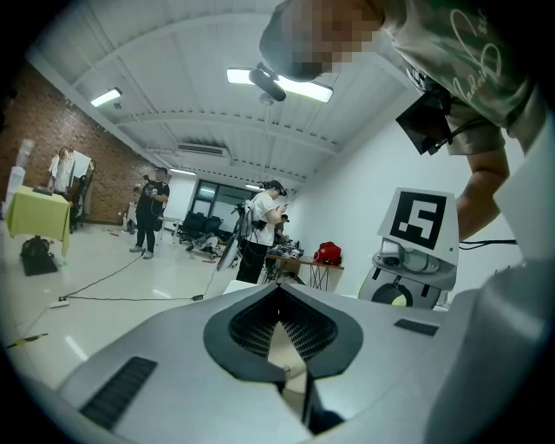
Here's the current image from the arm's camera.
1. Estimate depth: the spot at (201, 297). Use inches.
Roughly 54.2 in
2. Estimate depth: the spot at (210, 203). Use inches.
Roughly 168.3 in
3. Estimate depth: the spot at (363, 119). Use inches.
Roughly 58.4 in
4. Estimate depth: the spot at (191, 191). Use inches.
Roughly 159.8 in
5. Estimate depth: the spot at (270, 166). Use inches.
Roughly 146.6 in
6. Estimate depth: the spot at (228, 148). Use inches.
Roughly 121.2 in
